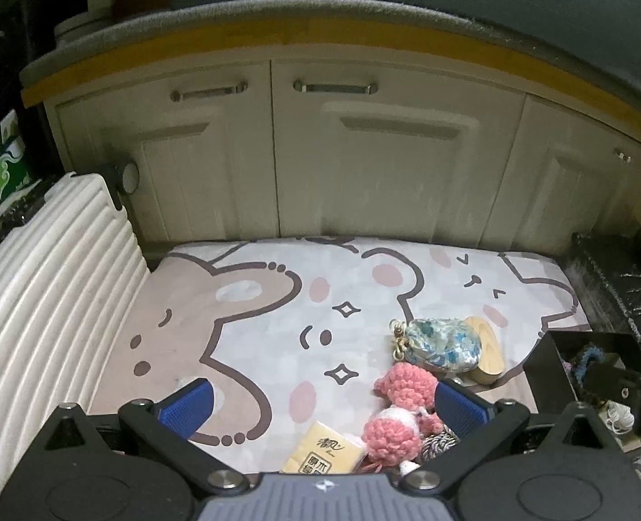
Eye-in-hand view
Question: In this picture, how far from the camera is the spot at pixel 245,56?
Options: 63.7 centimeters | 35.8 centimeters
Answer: 35.8 centimeters

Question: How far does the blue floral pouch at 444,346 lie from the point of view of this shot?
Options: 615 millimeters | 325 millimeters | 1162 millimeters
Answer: 325 millimeters

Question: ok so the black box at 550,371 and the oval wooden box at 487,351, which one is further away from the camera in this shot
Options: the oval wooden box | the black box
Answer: the oval wooden box

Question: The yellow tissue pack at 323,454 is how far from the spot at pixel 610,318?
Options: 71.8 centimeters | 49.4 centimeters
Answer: 49.4 centimeters

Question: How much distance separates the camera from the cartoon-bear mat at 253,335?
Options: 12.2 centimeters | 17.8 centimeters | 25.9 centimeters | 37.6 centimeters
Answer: 37.6 centimeters

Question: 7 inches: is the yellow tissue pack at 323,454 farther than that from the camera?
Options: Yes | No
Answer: Yes

